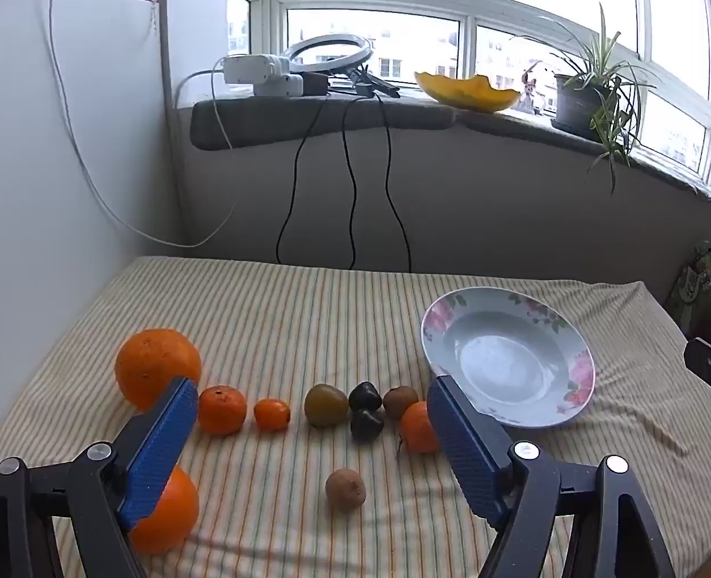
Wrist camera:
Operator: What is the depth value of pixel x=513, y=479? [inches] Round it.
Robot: 3in
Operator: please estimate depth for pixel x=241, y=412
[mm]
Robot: 237mm
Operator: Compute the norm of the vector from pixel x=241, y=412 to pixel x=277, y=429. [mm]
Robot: 31mm
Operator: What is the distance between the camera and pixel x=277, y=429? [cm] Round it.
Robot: 25cm
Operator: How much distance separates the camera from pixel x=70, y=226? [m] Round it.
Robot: 0.30m
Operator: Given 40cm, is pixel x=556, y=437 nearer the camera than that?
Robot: yes
